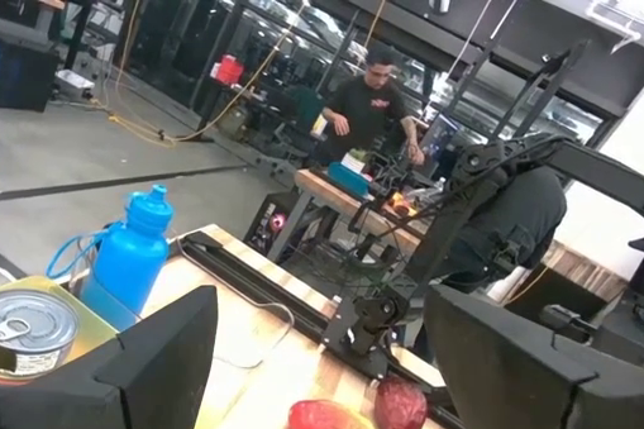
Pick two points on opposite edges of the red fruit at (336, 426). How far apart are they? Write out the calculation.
Real size ≈ 10.8 cm
Edge pixels: (289, 426), (371, 426)
Size in the image = 371 − 289 = 82 px
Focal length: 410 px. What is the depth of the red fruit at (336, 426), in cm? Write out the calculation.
Distance from the camera = focal length × real size / size in the image = 410 × 10.8 / 82 = 54.0 cm
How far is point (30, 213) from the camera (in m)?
2.12
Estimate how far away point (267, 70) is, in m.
4.57
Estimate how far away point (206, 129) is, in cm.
496.0
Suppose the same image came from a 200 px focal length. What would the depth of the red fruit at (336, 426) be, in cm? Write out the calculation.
Distance from the camera = focal length × real size / size in the image = 200 × 10.8 / 82 = 26.3 cm
